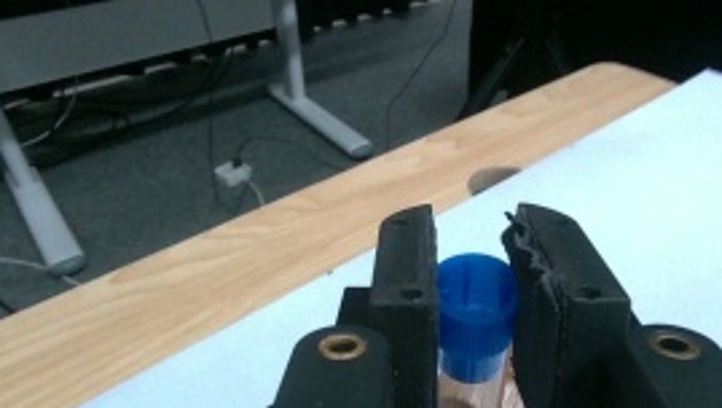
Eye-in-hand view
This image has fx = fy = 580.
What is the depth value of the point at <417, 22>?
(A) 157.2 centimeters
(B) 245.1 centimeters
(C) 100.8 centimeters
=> (B) 245.1 centimeters
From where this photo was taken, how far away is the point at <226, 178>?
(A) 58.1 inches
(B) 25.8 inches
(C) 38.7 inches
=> (A) 58.1 inches
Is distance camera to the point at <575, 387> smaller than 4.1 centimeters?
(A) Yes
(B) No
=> (B) No
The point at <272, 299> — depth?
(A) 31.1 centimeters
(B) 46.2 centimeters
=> (A) 31.1 centimeters
